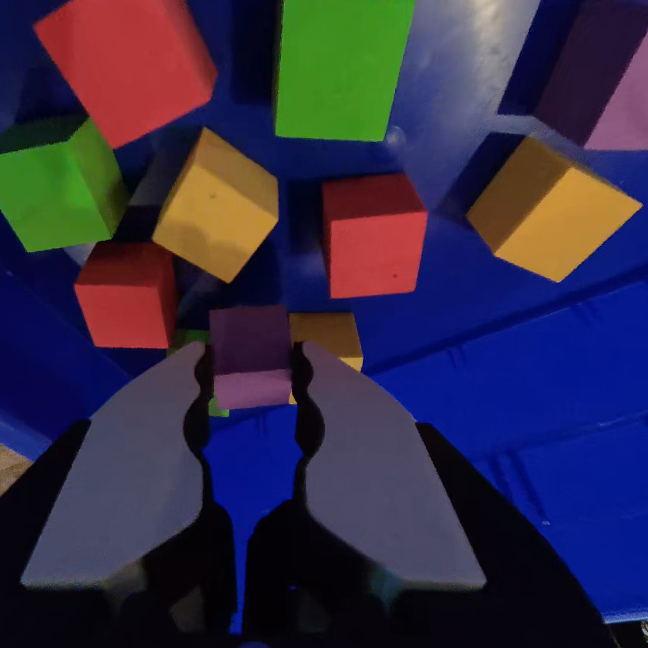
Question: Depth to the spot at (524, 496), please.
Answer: about 14.5 centimetres

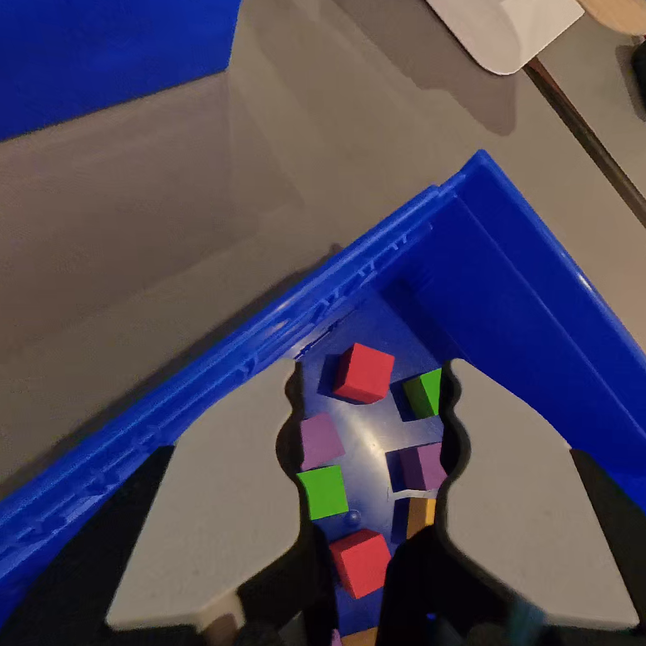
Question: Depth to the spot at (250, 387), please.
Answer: about 11.3 centimetres

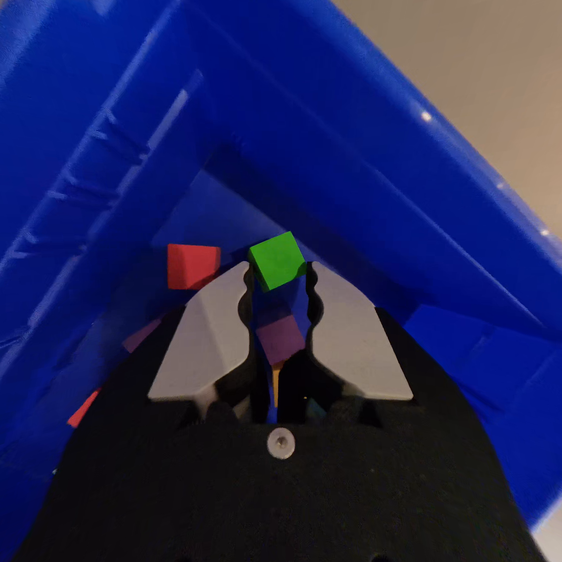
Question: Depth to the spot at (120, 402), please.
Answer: about 6.1 centimetres

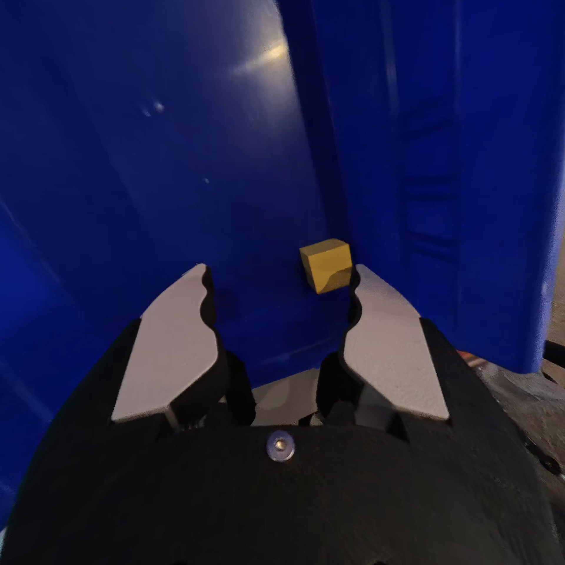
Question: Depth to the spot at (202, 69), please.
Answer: about 11.9 centimetres

